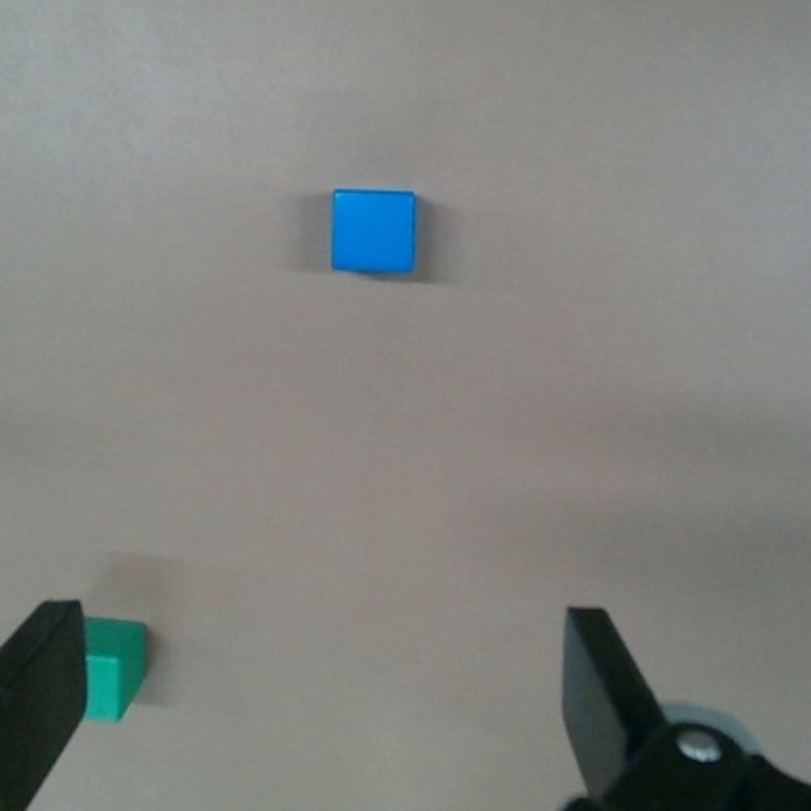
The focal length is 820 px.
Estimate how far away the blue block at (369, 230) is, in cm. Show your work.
True span ≈ 5.0 cm
Edges: (332, 229), (414, 233)
Span in the image = sqrt((414 - 332)^2 + (233 - 229)^2) = 82 px
Distance from the camera = focal length * true span / span in the image = 820 * 5.0 / 82 = 50.0 cm
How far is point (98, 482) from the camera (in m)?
0.588
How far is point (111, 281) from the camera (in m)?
0.564
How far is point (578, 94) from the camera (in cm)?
52.8
